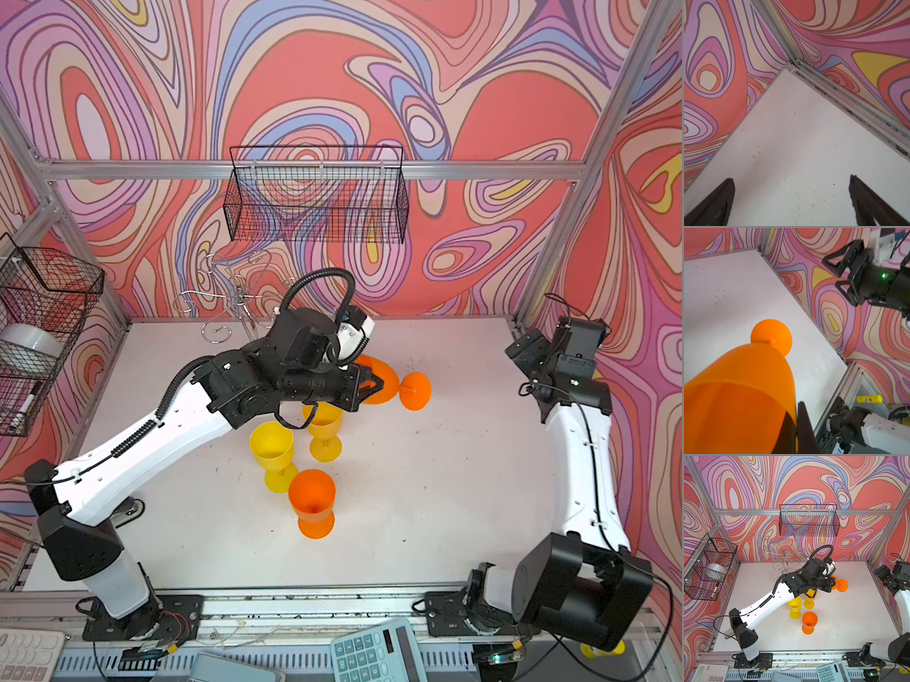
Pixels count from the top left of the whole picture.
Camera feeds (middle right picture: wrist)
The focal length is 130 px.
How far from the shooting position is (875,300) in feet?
0.836

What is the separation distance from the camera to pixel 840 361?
2.011 ft

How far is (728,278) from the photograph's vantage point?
0.481 meters

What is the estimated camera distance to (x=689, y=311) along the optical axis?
0.377m

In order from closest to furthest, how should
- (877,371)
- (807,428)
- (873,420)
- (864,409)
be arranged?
(807,428) < (873,420) < (864,409) < (877,371)

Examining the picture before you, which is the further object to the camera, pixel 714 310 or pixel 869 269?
pixel 714 310

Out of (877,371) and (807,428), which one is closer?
(807,428)

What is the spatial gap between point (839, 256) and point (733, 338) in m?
0.372

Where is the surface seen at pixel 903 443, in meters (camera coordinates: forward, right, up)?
(0.277, 0.225, -0.203)

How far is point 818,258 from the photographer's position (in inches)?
20.33

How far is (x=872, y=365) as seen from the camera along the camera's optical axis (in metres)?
0.610

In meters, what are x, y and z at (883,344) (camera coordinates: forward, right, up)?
(0.525, 0.353, -0.013)

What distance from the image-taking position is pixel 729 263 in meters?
0.509

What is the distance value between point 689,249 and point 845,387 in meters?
0.798

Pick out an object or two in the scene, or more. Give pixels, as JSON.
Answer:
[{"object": "orange wine glass", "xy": [737, 388]}]

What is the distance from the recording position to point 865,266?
9.81 inches

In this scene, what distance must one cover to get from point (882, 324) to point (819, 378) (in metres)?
0.308

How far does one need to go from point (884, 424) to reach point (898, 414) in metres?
0.406
